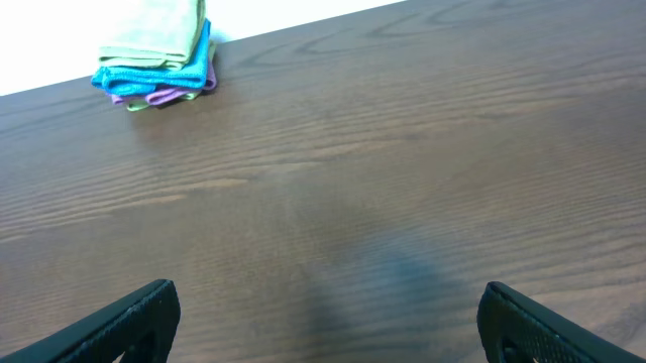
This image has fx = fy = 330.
Estimate how far from the lens point [310, 64] is. Answer: 18.2 in
Estimate how far from the lens point [77, 158] is. Answer: 15.3 in
Estimate how far from the lens point [241, 210] is. Answer: 11.7 in
Estimate how far from the lens point [384, 118] is. Answer: 14.0 in
Estimate how far from the lens point [446, 273] is. Answer: 9.0 in
Estimate how far from the lens point [555, 17] is. Answer: 17.8 in
If you stretched a string from point [241, 210] straight to point [77, 158], how long would it be? Answer: 9.7 in
